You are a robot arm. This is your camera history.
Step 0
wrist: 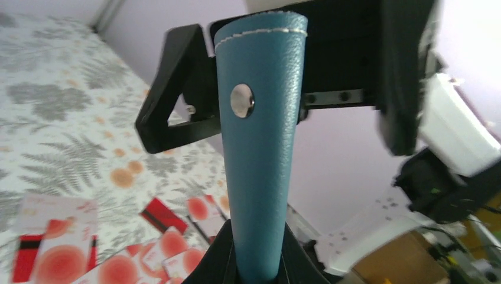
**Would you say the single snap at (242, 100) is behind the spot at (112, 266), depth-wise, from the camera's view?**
No.

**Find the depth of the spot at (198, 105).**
About 15.2 centimetres.

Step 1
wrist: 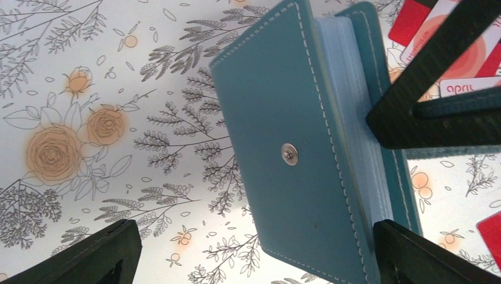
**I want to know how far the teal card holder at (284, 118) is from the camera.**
About 10.1 centimetres.

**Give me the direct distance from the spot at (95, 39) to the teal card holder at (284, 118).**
About 16.8 centimetres.

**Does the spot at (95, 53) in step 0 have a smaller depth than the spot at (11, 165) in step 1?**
No.

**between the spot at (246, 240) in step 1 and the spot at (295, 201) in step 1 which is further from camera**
The spot at (246, 240) in step 1.

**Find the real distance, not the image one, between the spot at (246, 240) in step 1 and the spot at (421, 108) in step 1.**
About 13.8 centimetres.

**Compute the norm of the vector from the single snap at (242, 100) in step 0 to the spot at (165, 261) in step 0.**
About 43.0 centimetres.

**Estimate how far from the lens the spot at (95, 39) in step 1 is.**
About 18.7 centimetres.

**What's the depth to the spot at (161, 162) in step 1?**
About 18.2 centimetres.

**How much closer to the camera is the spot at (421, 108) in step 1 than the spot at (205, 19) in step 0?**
58.0 centimetres.

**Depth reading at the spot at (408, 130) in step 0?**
About 7.0 centimetres.

